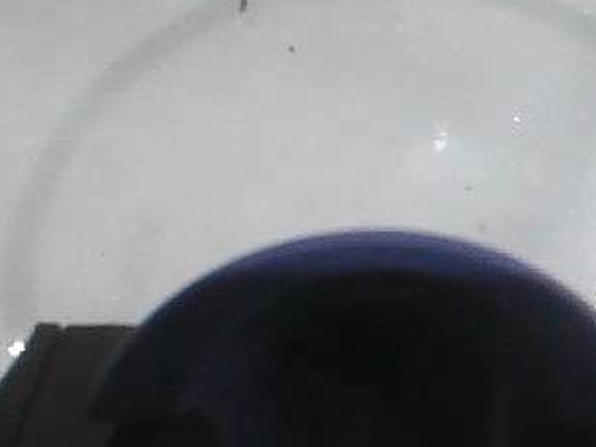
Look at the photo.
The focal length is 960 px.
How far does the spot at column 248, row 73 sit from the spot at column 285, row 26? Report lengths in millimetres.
13 mm

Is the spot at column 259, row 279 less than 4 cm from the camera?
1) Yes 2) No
2) No

